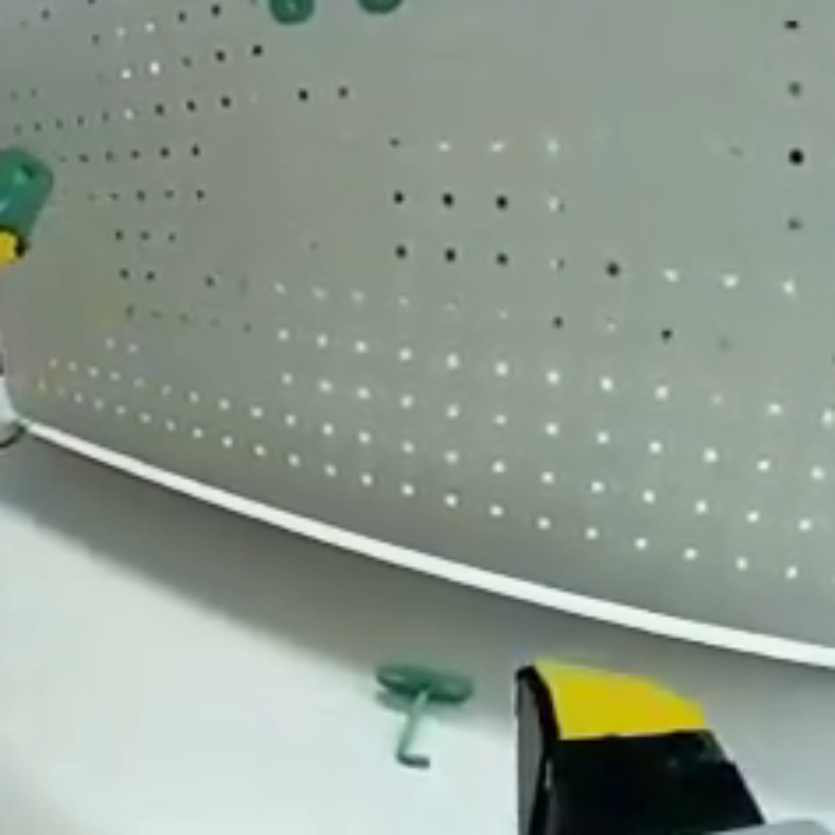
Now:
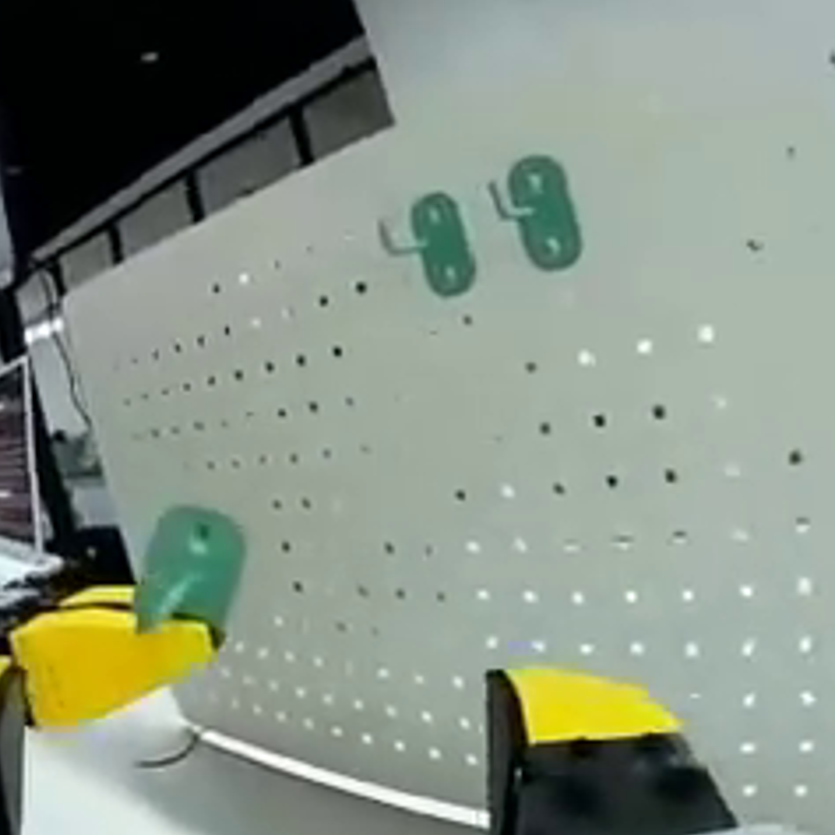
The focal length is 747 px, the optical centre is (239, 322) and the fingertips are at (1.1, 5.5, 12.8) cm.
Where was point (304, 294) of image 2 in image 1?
[166, 10]
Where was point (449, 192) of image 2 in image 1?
out of view
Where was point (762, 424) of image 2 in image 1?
[587, 231]
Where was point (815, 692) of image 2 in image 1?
[605, 483]
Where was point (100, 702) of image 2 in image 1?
out of view
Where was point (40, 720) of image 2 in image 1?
out of view
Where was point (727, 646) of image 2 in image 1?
[531, 423]
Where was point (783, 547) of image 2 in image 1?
[590, 345]
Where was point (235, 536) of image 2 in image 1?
[47, 175]
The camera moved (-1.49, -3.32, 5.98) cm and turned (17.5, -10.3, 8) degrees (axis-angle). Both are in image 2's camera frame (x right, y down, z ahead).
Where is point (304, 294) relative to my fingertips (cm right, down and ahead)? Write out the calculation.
In image 1: (166, 10)
Lens distortion: too large to triangulate
Depth ≈ 37.8 cm
Right of the camera = (x − centre x) × depth / focal length = (304 − 239) × 37.8 / 747 = 3.3 cm
Down from the camera = (y − centre y) × depth / focal length = (294 − 322) × 37.8 / 747 = -1.4 cm
Offset = (right, down, depth) − fingertips = (3.3, -1.4, 37.8) − (1.1, 5.5, 12.8) = (2.2, -6.9, 25.0) cm
Would the fingertips close on that exact spot? no
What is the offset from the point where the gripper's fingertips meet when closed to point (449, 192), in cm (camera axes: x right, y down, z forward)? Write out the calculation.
In image 1: out of view, so can't triangulate
Depth ≈ 30.5 cm
Right of the camera ≈ 8.9 cm
Down from the camera ≈ -5.5 cm
Offset = (right, down, depth) − fingertips = (8.9, -5.5, 30.5) − (1.1, 5.5, 12.8) = (7.8, -11.0, 17.7) cm
Would the fingertips close on that exact spot? no
